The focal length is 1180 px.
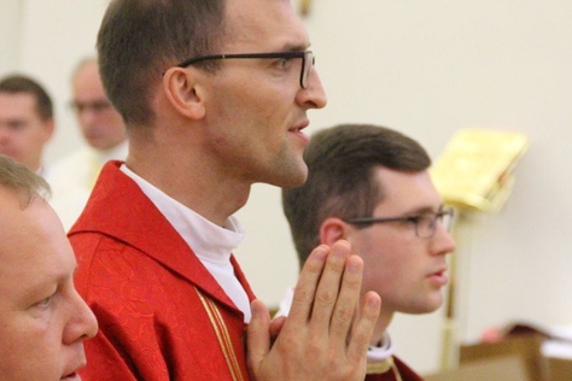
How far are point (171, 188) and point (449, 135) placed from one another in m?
6.28

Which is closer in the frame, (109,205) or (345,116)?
(109,205)

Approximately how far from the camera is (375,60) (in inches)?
340

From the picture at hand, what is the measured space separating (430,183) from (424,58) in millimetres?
5323

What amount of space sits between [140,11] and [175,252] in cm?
52

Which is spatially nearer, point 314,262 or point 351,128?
point 314,262

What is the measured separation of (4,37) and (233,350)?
29.2ft

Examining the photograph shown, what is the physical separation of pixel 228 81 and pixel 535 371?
3267mm

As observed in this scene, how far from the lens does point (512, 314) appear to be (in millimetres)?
8323

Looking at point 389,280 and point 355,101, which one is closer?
point 389,280

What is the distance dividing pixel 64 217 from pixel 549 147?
3.95 meters

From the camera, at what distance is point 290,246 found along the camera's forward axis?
6.98 metres

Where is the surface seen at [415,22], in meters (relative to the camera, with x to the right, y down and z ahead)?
(0.95, -1.23, 8.61)

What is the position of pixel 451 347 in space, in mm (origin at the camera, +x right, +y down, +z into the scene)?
(1157, 1098, 8184)

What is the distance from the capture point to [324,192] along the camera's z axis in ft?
10.7

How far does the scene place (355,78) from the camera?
28.3ft

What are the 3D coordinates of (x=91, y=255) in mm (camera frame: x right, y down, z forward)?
(-379, 126, 2298)

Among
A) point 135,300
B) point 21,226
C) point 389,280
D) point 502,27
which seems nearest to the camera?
point 21,226

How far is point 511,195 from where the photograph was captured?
835 centimetres

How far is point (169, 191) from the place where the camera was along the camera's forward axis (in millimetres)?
2428

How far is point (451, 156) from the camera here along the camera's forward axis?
817 cm

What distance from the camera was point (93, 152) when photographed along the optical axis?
22.2 feet

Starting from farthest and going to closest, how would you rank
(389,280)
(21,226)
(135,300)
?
1. (389,280)
2. (135,300)
3. (21,226)
